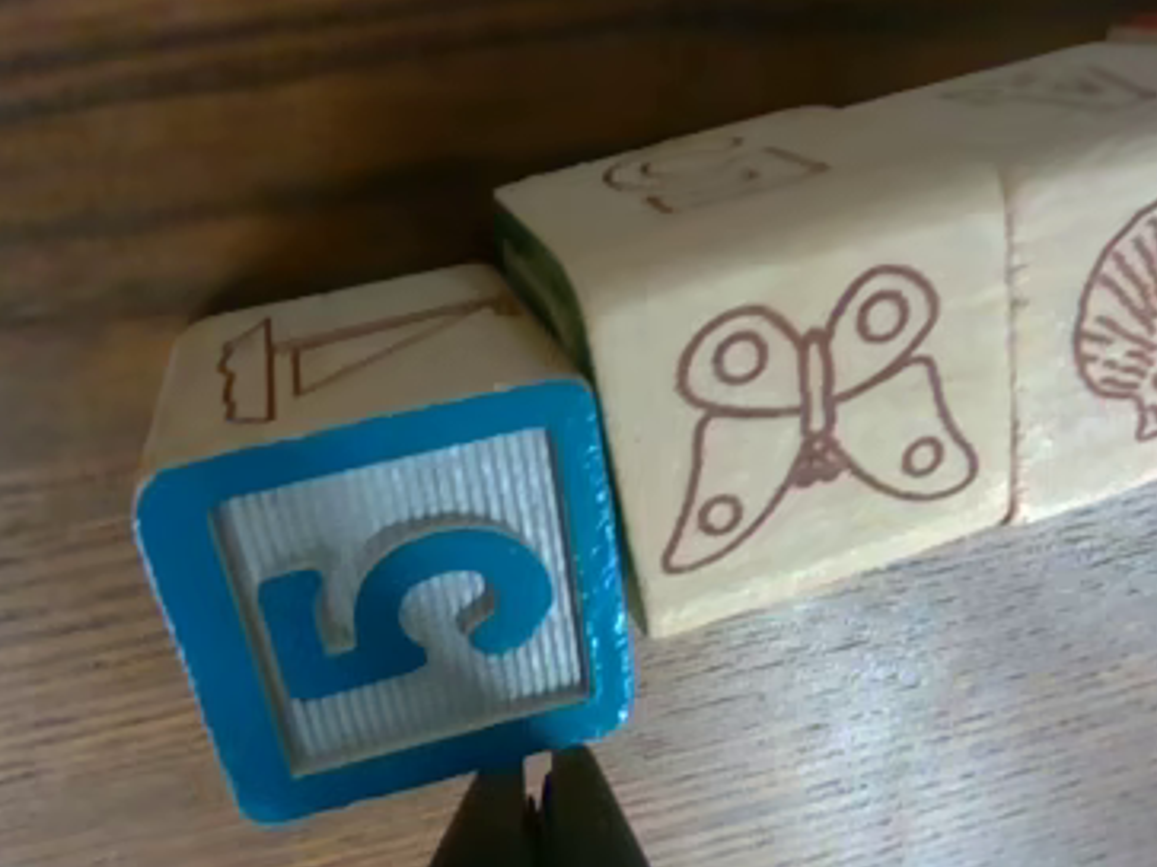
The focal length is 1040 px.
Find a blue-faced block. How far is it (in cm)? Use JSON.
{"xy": [371, 505], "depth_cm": 6.6}
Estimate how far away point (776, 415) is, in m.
0.070
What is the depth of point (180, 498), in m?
0.063
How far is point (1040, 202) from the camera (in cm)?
6.9
